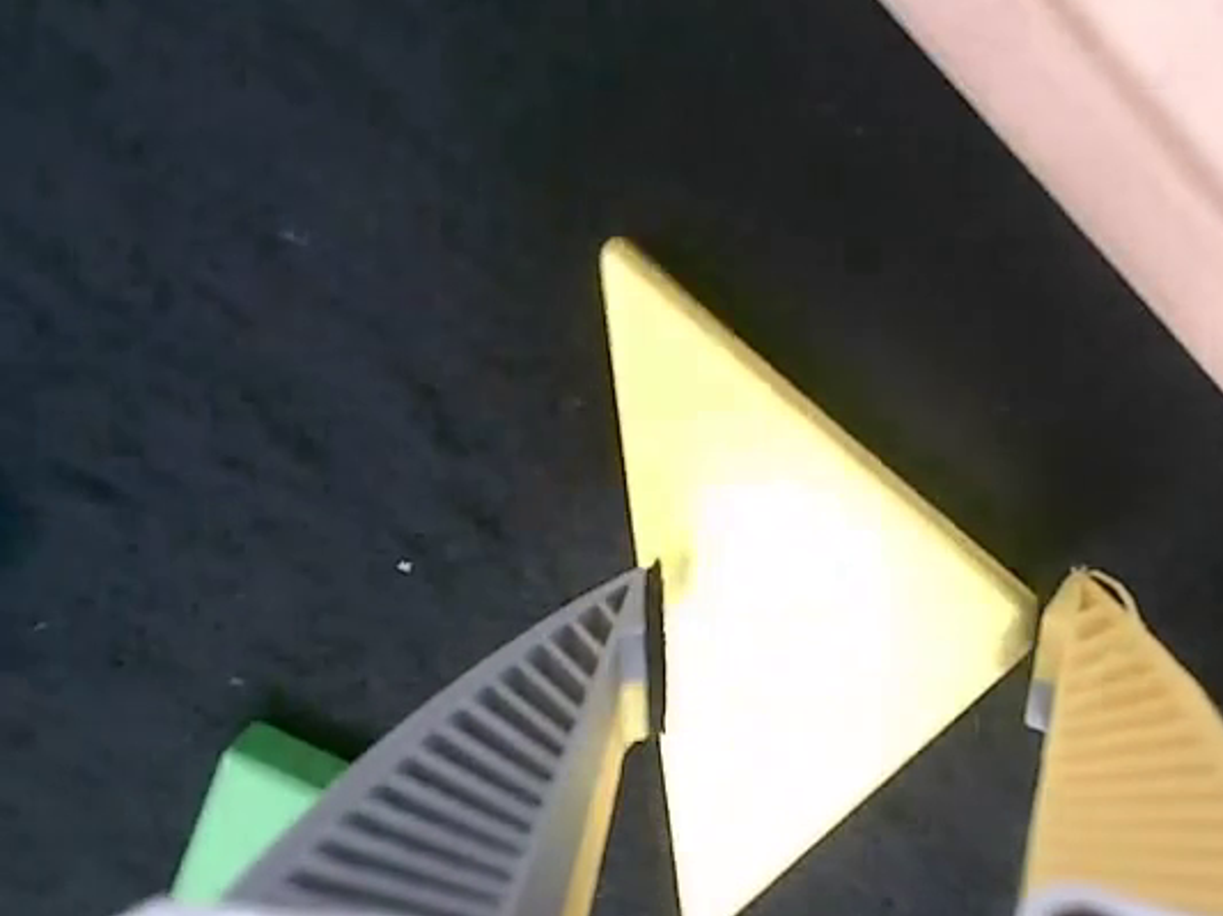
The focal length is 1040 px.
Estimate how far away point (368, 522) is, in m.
0.136
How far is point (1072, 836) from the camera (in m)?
0.086
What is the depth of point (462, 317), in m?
0.125
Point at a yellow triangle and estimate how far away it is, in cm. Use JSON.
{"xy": [838, 623], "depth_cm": 12.1}
